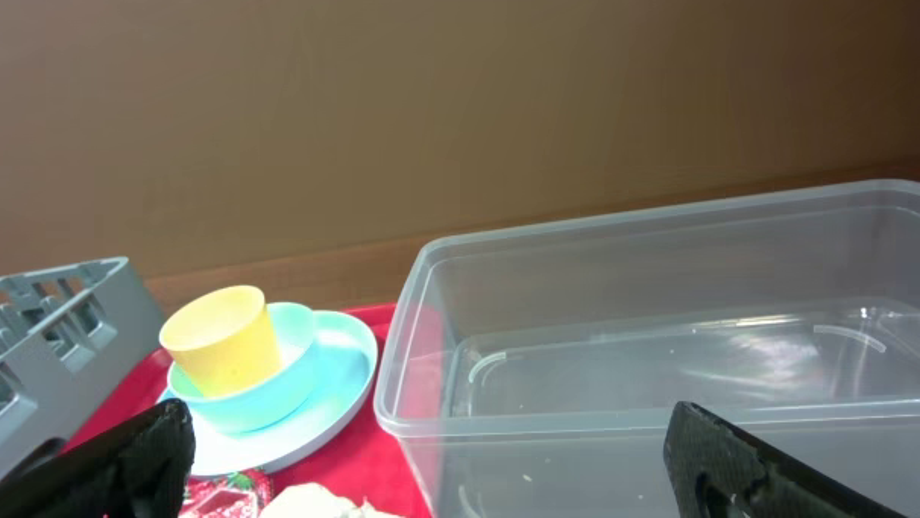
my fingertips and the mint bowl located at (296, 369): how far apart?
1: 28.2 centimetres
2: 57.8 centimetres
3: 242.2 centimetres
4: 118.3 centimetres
1
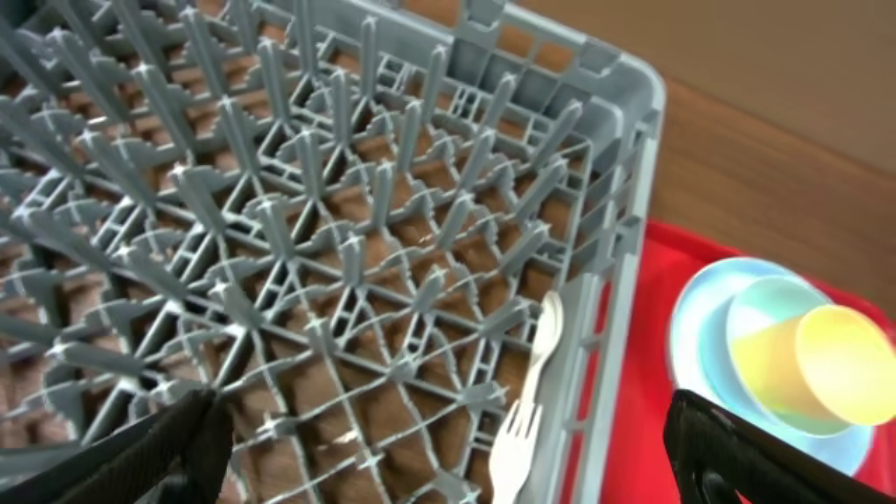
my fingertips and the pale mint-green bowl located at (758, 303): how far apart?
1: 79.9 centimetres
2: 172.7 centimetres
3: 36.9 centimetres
3
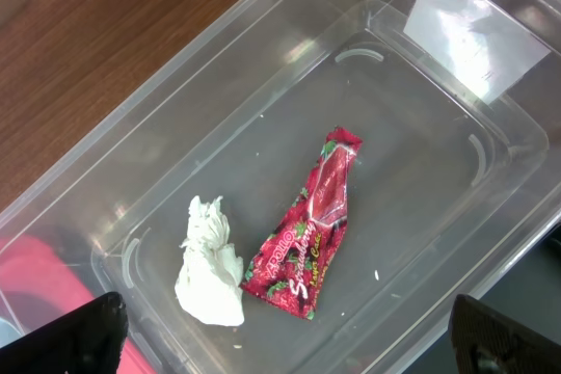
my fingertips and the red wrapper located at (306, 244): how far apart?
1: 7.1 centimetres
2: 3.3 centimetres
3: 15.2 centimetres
3
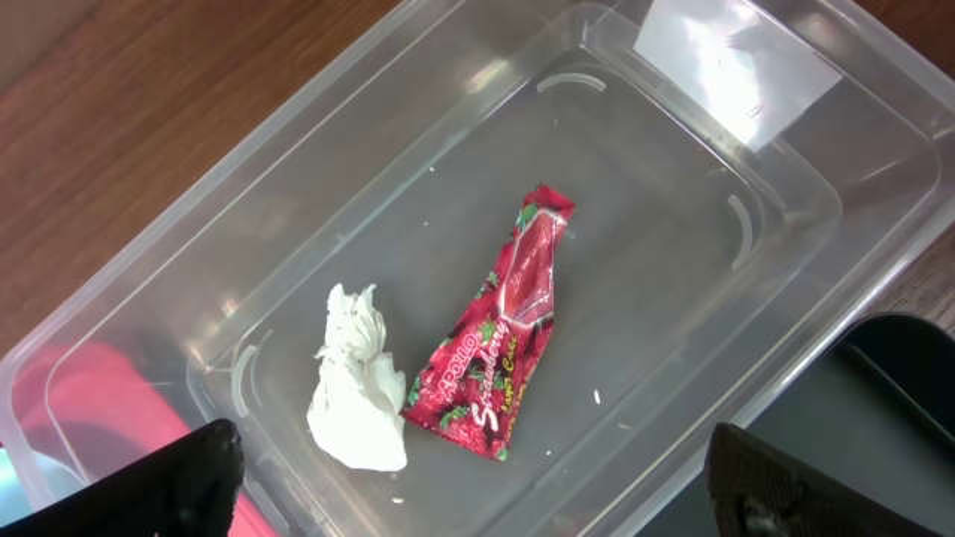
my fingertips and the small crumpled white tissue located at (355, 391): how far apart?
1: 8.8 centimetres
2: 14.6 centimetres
2
